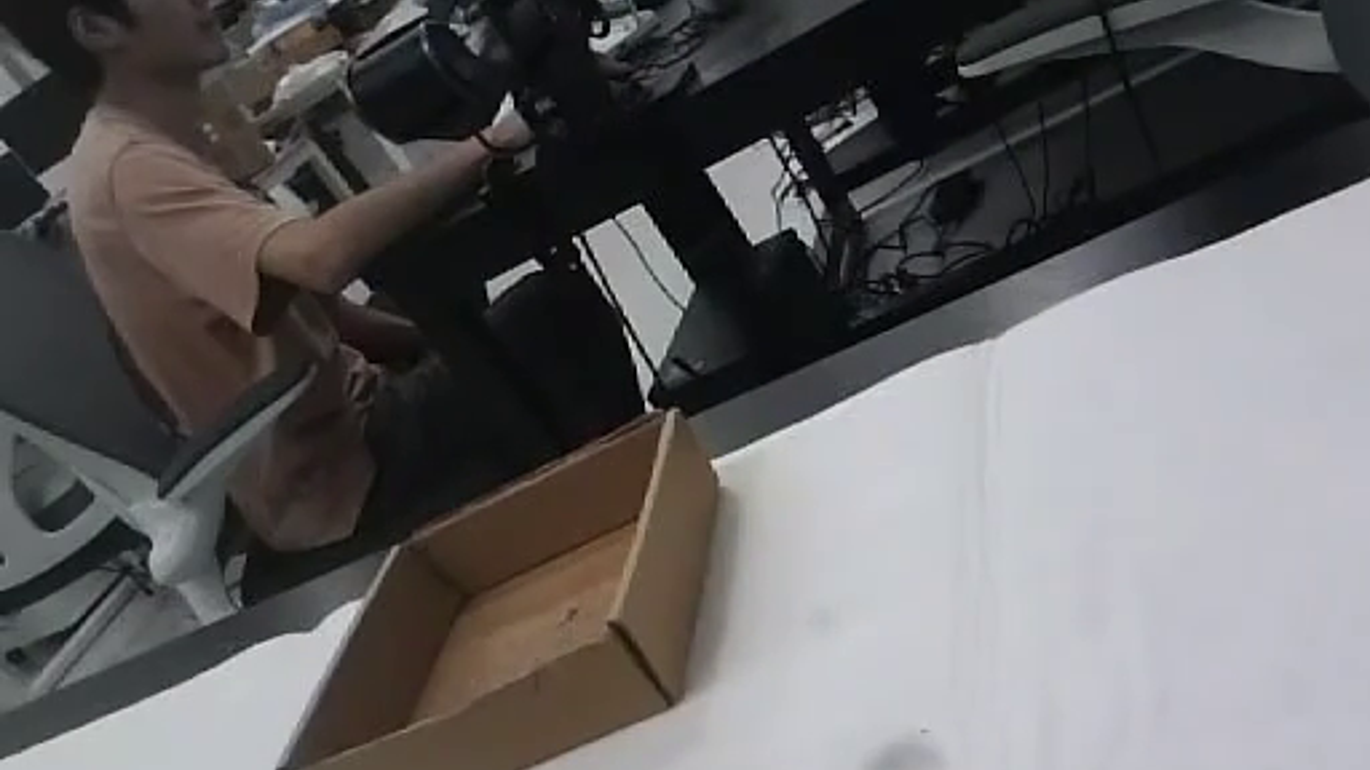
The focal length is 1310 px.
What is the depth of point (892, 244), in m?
2.74
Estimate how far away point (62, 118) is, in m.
5.25
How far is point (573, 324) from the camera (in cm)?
174.1
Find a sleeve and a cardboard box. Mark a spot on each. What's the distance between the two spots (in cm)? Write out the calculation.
Sleeve: at (199, 228), depth ≈ 150.7 cm
Cardboard box: at (525, 629), depth ≈ 56.4 cm
Offset across the image ≈ 74.0 cm
Depth offset = 150.7 − 56.4 = 94.3 cm
Distance = √(offset across the image² + depth offset²) = √(74.0² + 94.3²) = 119.9 cm
